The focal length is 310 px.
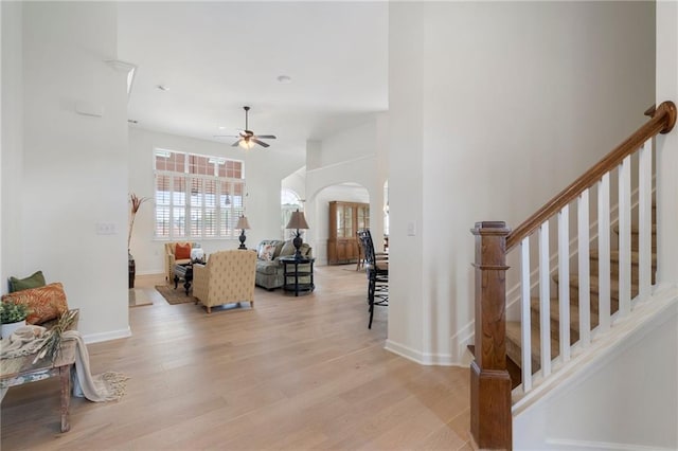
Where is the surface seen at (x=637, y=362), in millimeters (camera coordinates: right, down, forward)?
(1405, 646, 1442)

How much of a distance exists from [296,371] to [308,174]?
6761 mm

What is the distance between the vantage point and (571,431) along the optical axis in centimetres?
151

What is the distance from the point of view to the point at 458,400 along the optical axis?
2010 mm

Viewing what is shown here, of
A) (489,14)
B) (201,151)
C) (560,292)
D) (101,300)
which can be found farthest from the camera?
(201,151)

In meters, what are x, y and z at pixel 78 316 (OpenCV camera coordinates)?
(-2.29, 0.80, 2.69)

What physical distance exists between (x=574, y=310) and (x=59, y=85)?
4783 mm

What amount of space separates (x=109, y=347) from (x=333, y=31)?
4.15 meters

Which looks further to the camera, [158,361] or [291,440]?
[158,361]

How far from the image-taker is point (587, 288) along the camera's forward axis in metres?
1.50

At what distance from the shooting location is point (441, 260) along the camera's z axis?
8.39ft

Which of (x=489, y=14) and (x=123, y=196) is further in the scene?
(x=123, y=196)

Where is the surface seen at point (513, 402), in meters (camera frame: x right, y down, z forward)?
(0.92, 0.93, 1.61)

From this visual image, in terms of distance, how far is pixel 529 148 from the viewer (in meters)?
2.57

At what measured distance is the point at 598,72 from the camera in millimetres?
2590

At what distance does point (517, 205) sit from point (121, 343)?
3891mm

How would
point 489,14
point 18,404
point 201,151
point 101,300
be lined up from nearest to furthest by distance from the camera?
point 18,404
point 489,14
point 101,300
point 201,151

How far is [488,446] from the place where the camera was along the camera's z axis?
4.99ft

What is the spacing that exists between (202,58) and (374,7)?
8.10 ft

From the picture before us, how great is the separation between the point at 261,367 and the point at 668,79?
10.1 ft

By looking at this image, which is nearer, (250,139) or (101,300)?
(101,300)

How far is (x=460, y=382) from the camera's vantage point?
2.24m

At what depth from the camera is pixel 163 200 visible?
784 centimetres
